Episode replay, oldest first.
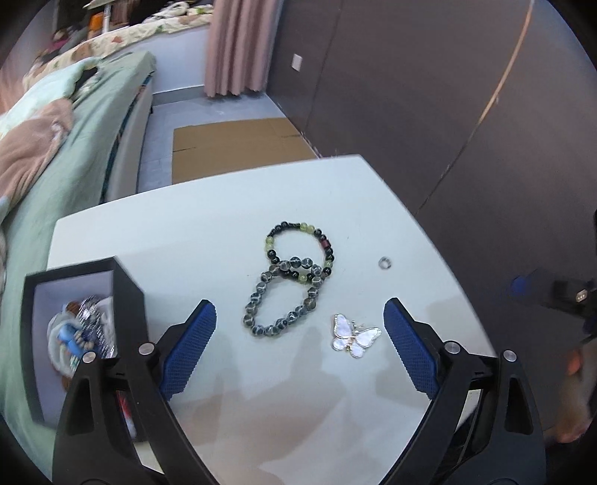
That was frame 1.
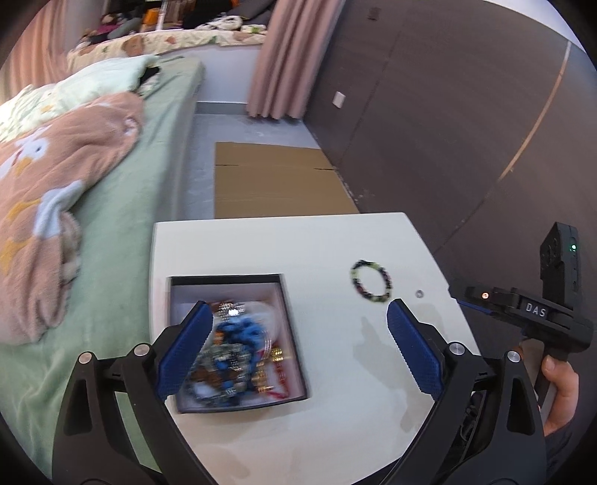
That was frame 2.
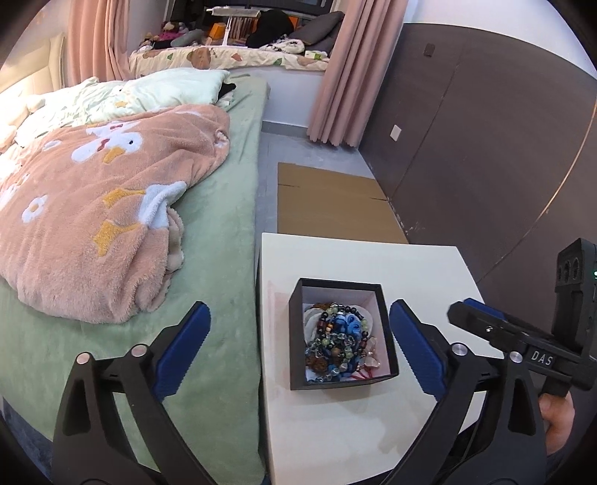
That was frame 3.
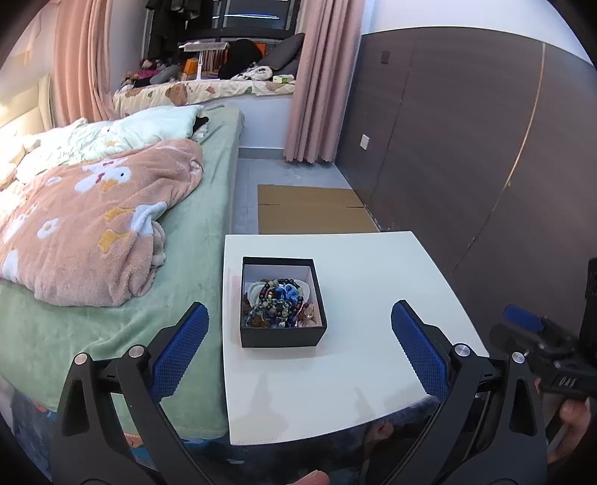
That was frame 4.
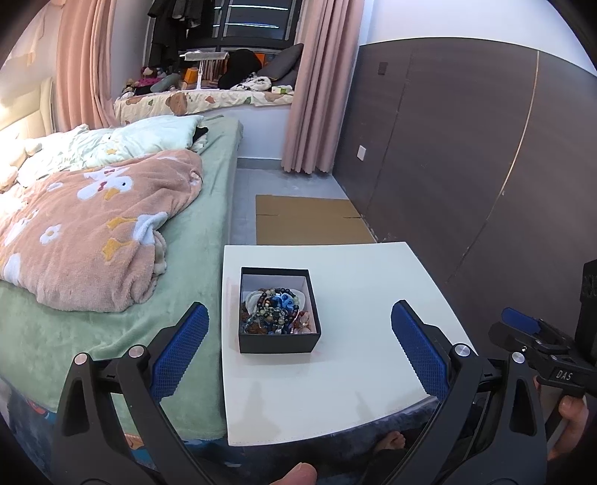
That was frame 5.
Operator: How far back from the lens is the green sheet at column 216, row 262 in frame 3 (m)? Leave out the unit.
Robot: 0.308
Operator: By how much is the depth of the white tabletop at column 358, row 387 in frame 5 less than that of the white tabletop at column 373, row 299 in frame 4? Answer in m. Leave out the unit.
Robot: 0.107
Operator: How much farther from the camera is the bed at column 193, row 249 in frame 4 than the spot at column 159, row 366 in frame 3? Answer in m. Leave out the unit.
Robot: 0.343
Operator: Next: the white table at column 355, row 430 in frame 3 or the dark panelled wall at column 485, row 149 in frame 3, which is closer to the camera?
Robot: white table
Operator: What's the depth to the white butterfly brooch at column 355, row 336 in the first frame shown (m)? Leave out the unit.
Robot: 0.176
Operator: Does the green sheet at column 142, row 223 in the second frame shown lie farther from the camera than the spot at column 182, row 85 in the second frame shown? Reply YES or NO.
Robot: NO
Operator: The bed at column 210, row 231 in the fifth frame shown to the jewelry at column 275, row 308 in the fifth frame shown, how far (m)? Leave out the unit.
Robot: 0.265
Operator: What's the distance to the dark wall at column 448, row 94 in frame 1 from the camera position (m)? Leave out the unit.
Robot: 0.420
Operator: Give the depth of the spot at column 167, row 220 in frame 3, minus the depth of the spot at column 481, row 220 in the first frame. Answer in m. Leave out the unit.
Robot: -0.173
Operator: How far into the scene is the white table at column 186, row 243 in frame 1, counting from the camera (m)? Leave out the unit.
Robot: 0.195
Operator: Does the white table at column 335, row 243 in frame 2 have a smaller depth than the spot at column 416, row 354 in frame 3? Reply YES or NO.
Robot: NO
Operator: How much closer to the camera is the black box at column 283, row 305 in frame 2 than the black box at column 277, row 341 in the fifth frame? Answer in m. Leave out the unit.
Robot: 0.076
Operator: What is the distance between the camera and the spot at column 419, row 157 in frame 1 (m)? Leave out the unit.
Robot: 0.585
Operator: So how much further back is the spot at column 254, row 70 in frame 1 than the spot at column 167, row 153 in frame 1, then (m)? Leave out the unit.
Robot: 0.310
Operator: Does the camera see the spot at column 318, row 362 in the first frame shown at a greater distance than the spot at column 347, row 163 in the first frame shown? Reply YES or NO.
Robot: NO
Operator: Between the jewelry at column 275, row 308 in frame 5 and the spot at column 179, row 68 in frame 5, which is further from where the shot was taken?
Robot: spot at column 179, row 68 in frame 5
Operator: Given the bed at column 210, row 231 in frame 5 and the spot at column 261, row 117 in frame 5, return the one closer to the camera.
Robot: bed at column 210, row 231 in frame 5
